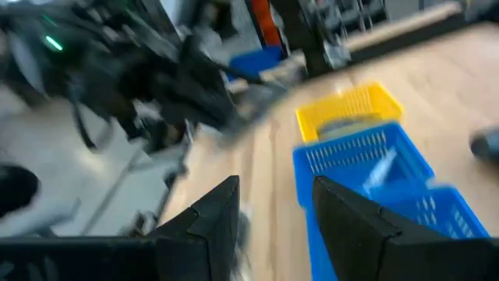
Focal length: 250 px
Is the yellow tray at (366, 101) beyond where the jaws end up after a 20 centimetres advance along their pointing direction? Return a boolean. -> true
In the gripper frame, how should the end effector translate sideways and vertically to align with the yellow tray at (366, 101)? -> Move the gripper 8.0 inches right and 1.4 inches down.
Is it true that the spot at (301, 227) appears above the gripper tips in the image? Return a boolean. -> False.
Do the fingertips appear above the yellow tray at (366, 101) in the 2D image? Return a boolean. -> False.
